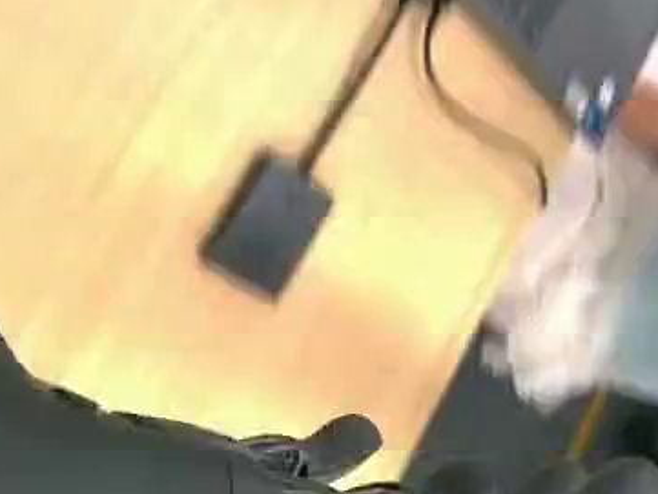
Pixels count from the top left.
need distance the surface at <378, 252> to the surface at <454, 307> 0.084 metres
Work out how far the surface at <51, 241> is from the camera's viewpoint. 0.393 metres
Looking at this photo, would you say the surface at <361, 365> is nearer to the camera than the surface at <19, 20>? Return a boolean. false
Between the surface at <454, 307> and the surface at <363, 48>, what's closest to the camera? the surface at <363, 48>
